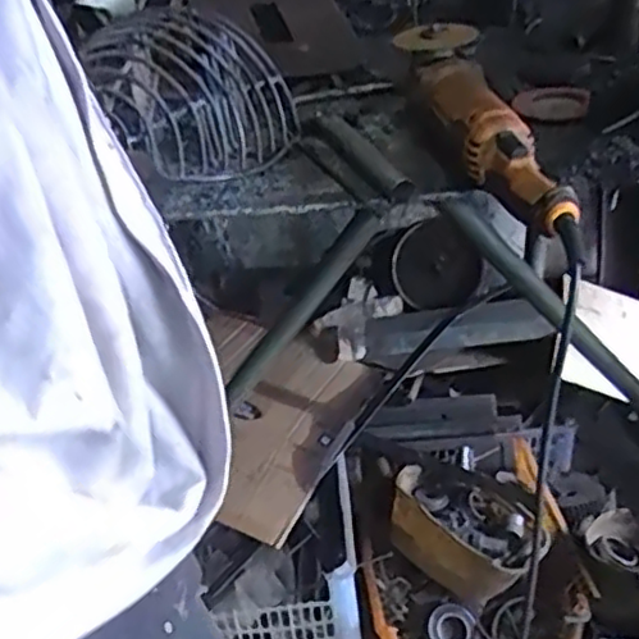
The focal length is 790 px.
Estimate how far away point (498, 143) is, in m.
0.674
